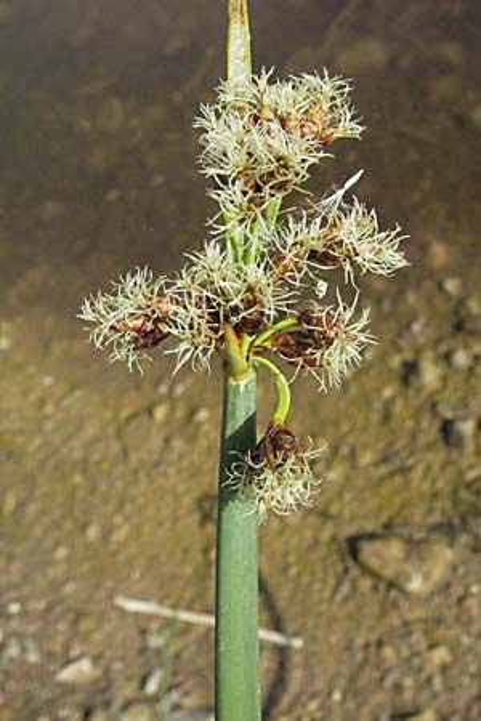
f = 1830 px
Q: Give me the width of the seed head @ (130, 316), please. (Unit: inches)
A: Probably around 0.6 inches.
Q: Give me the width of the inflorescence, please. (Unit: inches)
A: Probably around 2.1 inches.
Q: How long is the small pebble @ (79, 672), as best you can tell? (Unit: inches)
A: Roughly 0.6 inches.
